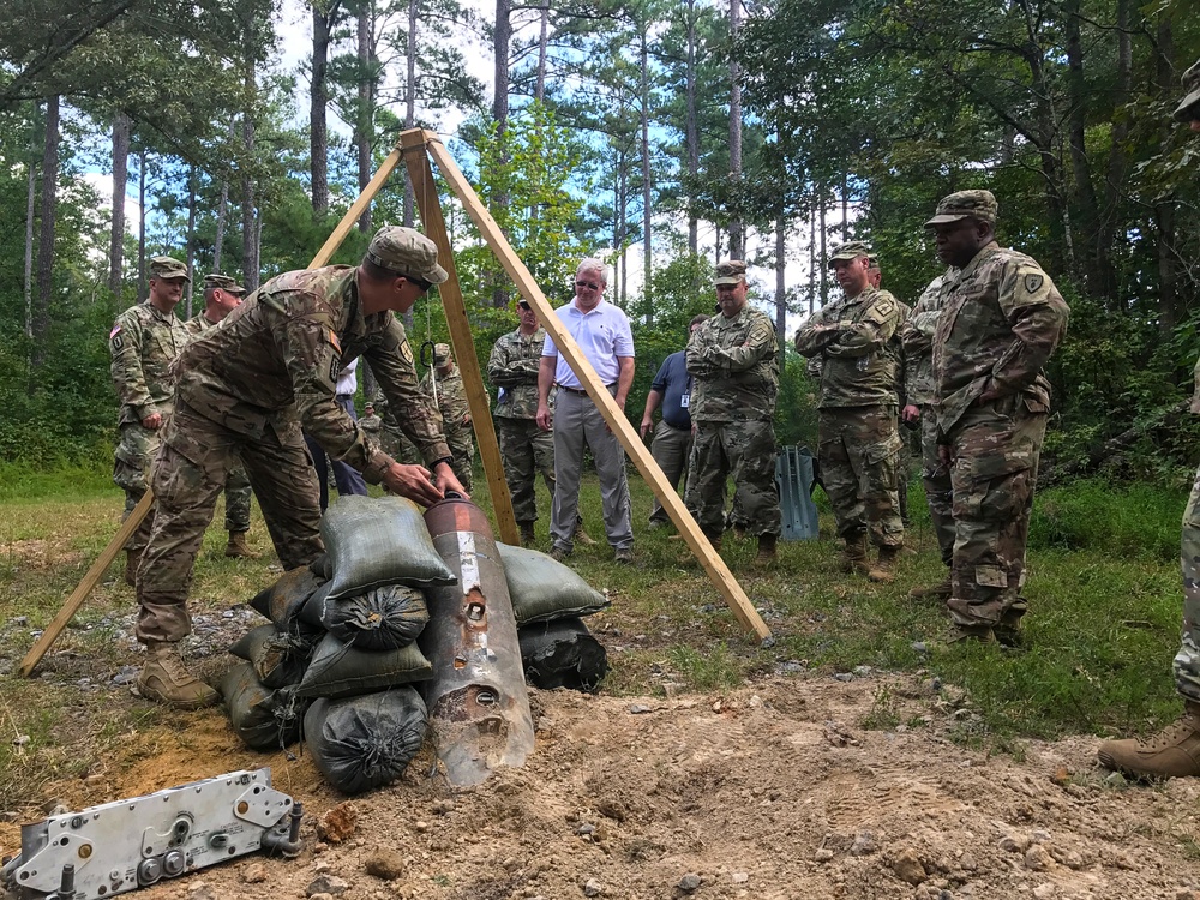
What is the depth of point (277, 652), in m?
3.18
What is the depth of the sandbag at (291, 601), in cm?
352.0
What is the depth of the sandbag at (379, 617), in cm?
280.9
